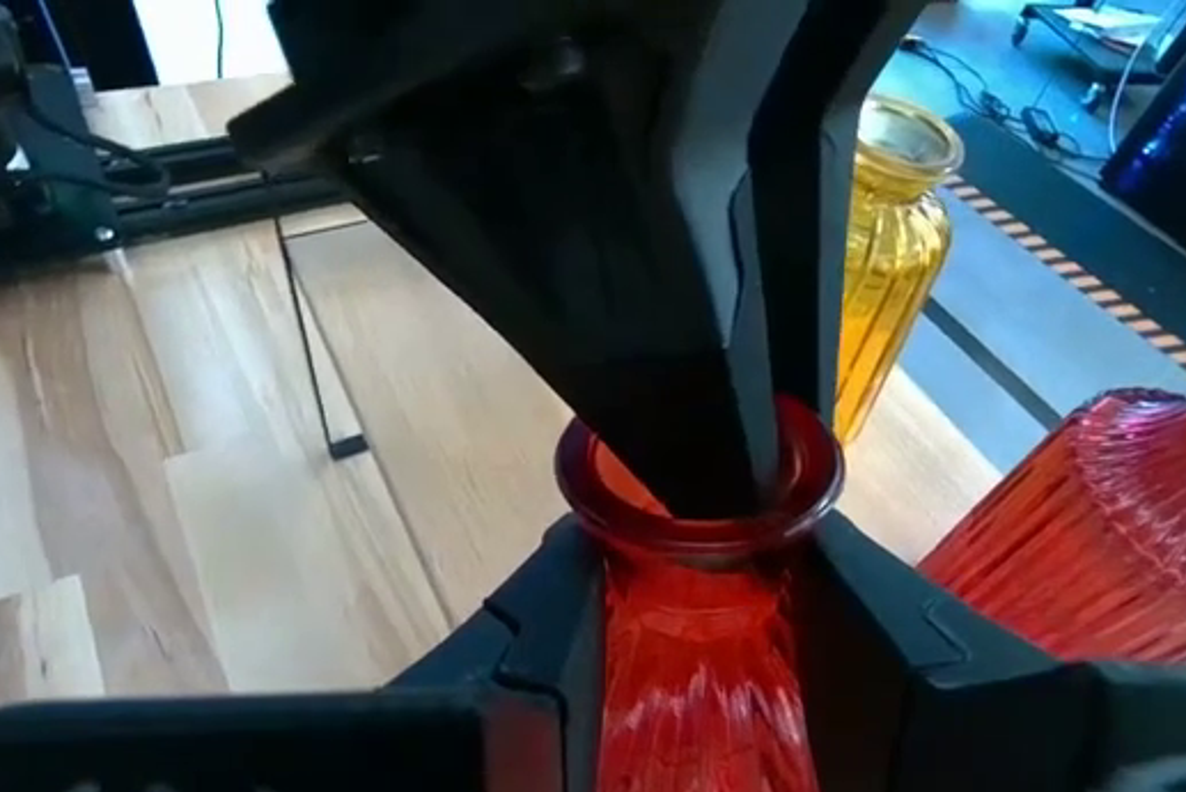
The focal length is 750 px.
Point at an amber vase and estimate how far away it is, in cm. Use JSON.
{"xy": [909, 148], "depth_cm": 19.5}
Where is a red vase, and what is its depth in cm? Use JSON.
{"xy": [1148, 547], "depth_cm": 14.8}
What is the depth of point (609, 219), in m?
0.07
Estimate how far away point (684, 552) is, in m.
0.09
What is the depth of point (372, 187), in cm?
8.5
